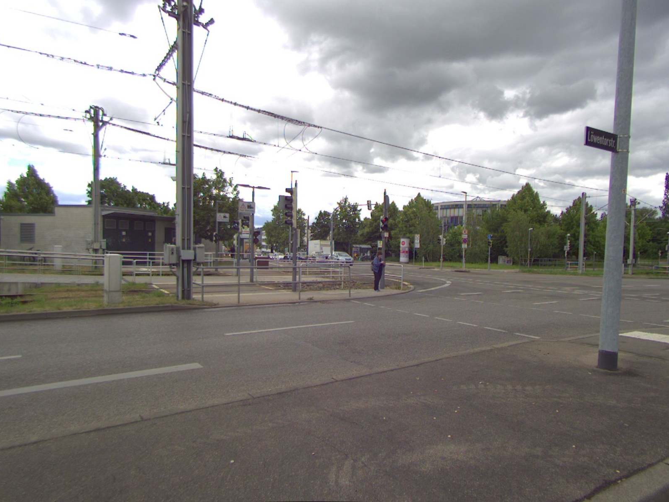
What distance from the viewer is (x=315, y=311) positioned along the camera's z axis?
9851 mm

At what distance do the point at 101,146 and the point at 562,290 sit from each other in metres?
21.7

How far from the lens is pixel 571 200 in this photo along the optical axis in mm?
69301

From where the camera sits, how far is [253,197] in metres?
18.0

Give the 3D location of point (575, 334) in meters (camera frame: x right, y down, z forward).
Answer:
(4.43, 1.47, 7.82)

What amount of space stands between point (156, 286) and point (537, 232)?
57088 millimetres

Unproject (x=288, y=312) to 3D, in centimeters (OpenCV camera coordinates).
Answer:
(-108, 139, 956)

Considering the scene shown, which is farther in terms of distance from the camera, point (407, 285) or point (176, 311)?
point (407, 285)

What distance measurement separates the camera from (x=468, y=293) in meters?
15.0

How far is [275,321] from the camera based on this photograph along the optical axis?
27.5 ft

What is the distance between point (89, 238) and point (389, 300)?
17.4m

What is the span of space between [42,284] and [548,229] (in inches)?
2415

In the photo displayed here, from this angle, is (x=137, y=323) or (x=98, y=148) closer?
(x=137, y=323)

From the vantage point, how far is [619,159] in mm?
5088

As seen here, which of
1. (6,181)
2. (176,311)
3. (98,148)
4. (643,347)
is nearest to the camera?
(643,347)

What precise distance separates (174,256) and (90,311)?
2705mm

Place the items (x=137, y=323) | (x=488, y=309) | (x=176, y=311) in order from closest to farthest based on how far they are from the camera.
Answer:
(x=137, y=323), (x=176, y=311), (x=488, y=309)

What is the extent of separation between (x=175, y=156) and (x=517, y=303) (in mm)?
10592

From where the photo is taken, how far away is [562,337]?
7.51 meters

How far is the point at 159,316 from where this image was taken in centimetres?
857

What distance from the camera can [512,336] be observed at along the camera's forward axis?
7.51 metres

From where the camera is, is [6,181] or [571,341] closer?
[571,341]

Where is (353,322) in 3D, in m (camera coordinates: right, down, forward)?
(0.38, 1.44, 8.64)
